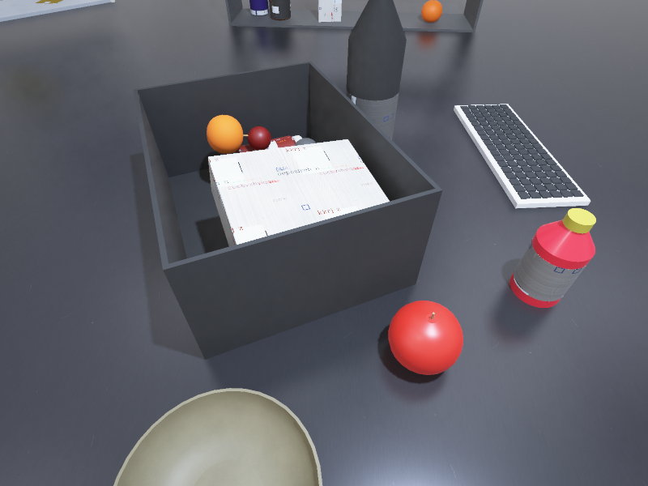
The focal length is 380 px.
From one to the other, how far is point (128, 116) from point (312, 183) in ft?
2.080

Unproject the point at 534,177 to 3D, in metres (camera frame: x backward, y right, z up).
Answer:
(-0.697, 0.385, 0.120)

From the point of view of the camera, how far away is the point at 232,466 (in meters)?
0.380

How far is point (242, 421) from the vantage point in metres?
0.398

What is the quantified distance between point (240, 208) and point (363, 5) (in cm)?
143.4

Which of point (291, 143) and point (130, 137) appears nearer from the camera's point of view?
point (291, 143)

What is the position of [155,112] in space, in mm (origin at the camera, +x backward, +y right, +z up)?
(-628, -279, 215)

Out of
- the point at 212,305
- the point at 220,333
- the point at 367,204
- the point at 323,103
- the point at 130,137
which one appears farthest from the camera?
the point at 130,137

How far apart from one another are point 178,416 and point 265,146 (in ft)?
1.405

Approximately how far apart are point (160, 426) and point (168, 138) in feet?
1.577

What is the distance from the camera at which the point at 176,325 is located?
0.497 metres

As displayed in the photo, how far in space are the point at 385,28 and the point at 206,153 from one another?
379mm

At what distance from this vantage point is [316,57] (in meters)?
1.135

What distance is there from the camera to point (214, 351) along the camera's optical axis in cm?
45.9

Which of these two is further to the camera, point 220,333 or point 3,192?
point 3,192

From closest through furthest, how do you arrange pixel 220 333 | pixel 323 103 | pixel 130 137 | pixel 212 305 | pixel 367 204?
pixel 212 305 < pixel 220 333 < pixel 367 204 < pixel 323 103 < pixel 130 137

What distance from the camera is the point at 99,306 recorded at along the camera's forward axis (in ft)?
1.697

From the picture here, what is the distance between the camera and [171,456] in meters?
0.375

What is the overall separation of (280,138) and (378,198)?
0.278m

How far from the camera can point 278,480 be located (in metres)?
0.371

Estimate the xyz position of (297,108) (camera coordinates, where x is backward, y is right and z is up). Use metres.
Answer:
(-0.725, -0.050, 0.255)

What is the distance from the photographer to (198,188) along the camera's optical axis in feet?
2.273

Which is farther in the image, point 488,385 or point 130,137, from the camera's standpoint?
point 130,137
